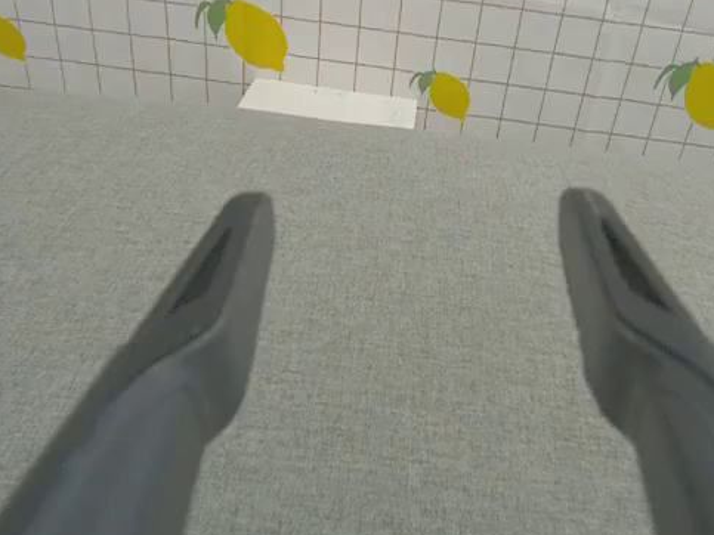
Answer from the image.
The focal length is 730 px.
Operator: distance camera the point at 388,532
Robot: About 21.9 cm.
Operator: Give the 3D distance separating the point at 507,392 and the point at 498,83.
Robot: About 68.8 cm.
Operator: closer one? the point at 584,460 / the point at 129,237
Robot: The point at 584,460.
Operator: how far away is the point at 334,376 from the camera in this shot
Robot: About 26.2 cm.
